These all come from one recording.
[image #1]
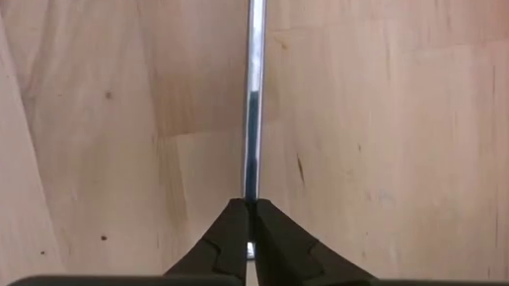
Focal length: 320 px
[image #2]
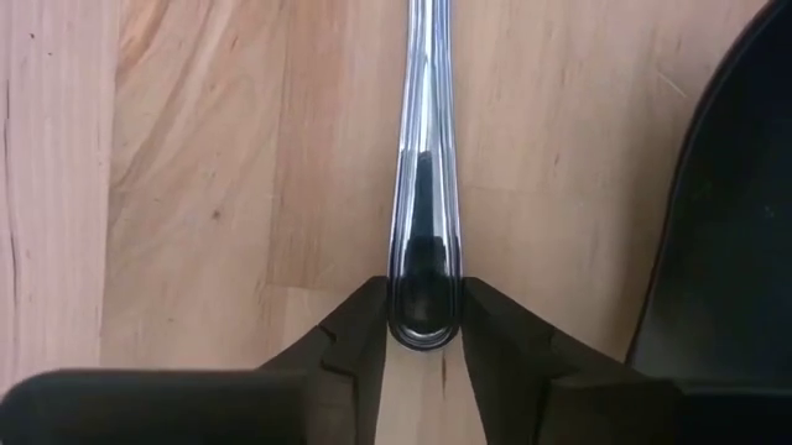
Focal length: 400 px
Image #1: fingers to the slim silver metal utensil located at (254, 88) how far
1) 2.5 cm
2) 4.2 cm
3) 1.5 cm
2
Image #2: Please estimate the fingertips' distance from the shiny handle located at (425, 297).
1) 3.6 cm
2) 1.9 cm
2
